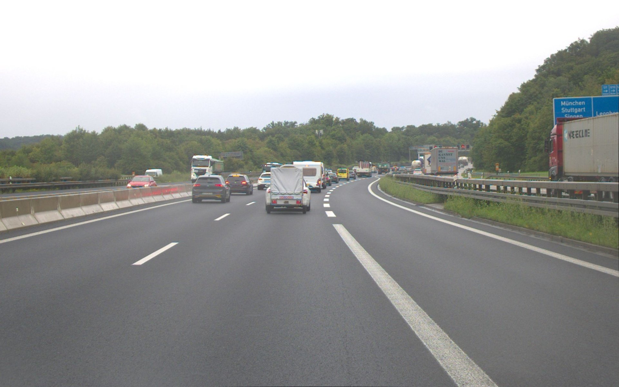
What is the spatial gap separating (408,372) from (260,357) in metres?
1.38

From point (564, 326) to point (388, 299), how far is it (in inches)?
122

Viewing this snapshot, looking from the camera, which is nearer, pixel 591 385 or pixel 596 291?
pixel 591 385

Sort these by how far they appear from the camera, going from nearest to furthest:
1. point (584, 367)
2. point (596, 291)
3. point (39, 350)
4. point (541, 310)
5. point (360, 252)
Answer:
point (584, 367)
point (39, 350)
point (541, 310)
point (596, 291)
point (360, 252)

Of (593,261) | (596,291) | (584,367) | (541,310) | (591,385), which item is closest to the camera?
(591,385)

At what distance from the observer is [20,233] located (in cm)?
2756

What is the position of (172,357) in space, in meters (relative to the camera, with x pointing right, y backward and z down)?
(-1.13, -9.25, 1.39)

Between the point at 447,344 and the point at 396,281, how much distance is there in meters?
5.83

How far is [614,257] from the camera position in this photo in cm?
2042

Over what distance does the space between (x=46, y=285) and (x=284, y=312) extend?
173 inches

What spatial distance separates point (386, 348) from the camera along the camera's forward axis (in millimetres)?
9805

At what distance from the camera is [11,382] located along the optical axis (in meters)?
8.24

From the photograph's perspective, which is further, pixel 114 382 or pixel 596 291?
pixel 596 291

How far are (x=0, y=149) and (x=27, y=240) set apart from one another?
3300 centimetres

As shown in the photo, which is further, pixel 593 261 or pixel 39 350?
pixel 593 261

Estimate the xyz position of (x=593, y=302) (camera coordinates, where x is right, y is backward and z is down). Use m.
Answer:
(3.44, -13.27, 1.35)

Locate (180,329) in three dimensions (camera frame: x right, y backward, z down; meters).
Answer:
(-1.25, -10.86, 1.37)

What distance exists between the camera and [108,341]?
33.7 feet

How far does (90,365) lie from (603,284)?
29.0ft

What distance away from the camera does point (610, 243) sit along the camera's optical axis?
74.9 feet

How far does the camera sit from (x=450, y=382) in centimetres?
813

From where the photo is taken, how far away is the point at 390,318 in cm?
1148

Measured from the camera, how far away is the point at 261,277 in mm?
16147
